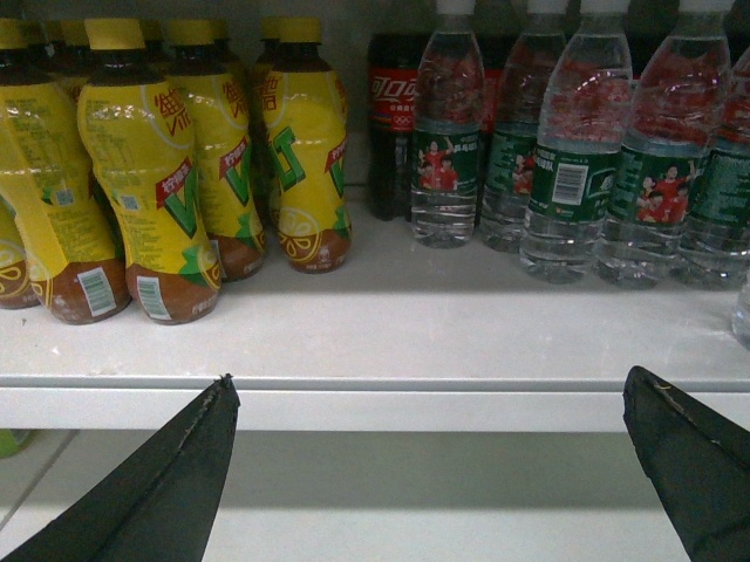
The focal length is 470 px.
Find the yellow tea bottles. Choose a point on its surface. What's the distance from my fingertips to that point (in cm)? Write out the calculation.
Where the fingertips would meet: pixel (425, 399), depth ~ 10.0 cm
Yellow tea bottles: pixel (154, 189), depth ~ 30.6 cm
Forward = object depth - fingertip depth = 30.6 - 10.0 = 20.6 cm
Right of the fingertips ~ -15.9 cm
Down from the fingertips ~ -9.1 cm
Distance = sqrt(forward**2 + right**2 + down**2) = sqrt(20.6**2 + (-15.9)**2 + (-9.1)**2) = 27.6 cm
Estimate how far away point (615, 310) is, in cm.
38.5
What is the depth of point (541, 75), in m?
0.389
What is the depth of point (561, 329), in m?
0.363
